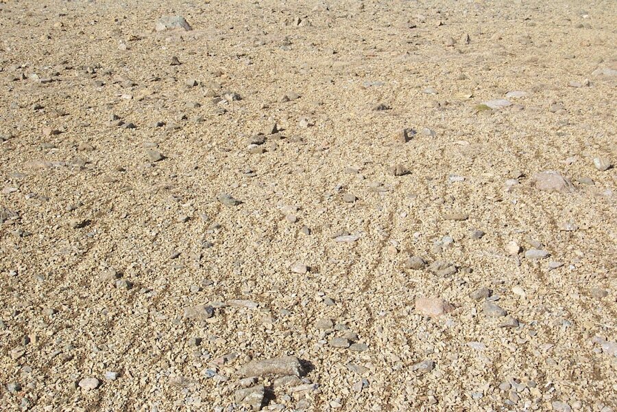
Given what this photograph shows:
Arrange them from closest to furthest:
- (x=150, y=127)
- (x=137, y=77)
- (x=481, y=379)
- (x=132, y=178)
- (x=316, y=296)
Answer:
1. (x=481, y=379)
2. (x=316, y=296)
3. (x=132, y=178)
4. (x=150, y=127)
5. (x=137, y=77)

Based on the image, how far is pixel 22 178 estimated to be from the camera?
16.6 feet

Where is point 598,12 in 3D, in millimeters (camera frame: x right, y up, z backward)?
(4643, 3093, -11039)

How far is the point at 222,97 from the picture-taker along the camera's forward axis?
6867 mm

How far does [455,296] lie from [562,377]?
2.39 ft

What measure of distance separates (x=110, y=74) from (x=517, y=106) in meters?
4.37

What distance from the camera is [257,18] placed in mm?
10570

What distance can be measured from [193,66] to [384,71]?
7.22 feet

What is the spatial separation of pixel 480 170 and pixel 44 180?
3.20 meters

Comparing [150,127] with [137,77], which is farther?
[137,77]

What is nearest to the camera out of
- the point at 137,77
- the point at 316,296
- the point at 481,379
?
the point at 481,379

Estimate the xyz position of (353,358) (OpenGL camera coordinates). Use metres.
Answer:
(0.21, -0.70, -3.19)

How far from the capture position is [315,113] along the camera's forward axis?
21.0 ft

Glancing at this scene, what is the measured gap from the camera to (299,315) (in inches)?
138

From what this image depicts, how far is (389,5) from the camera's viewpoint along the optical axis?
38.7 ft

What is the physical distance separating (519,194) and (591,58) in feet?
13.8

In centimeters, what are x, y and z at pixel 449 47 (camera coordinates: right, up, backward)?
(179, 202, -877)

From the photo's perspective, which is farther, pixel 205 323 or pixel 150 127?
pixel 150 127

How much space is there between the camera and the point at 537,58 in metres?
8.12

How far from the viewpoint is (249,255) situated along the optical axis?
13.2ft

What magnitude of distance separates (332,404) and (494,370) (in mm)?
767

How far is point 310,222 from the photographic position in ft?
14.5

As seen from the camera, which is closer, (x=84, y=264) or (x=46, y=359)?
(x=46, y=359)
